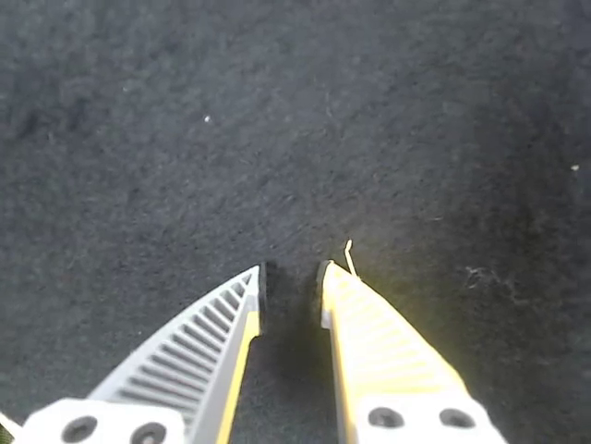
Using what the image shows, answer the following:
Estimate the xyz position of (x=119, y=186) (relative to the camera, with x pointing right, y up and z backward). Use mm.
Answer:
(-60, 13, -144)

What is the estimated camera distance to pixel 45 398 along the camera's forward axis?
0.167 meters

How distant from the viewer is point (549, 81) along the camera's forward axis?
0.410ft

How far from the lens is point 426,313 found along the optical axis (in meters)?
0.146

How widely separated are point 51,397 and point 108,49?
0.134 metres

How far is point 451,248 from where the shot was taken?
5.51 inches

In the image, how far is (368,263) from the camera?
144 millimetres

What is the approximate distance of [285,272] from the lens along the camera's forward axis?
14.7cm

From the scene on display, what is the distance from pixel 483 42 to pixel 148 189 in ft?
0.380

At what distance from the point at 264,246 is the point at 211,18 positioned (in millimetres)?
74

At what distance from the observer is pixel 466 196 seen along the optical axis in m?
0.136

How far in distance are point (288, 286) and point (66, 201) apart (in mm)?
84

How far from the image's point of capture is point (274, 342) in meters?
0.154

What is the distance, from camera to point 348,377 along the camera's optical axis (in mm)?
86

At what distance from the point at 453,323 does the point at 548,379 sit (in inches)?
1.60

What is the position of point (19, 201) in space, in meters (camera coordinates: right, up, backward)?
(-0.097, 0.008, -0.148)

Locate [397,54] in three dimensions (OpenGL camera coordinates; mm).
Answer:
(31, 51, -127)

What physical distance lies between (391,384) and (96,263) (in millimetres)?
115
